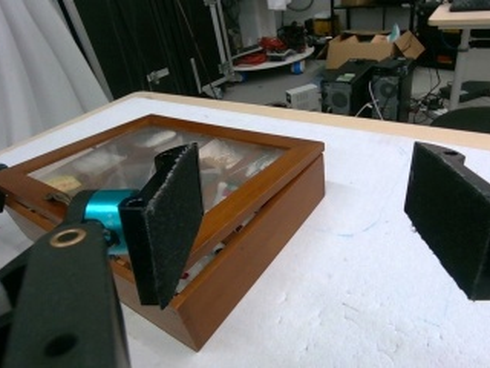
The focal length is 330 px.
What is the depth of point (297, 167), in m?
0.290
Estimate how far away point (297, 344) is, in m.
0.221
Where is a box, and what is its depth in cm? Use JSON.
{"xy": [359, 43], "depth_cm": 241.5}
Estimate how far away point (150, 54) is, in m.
1.925
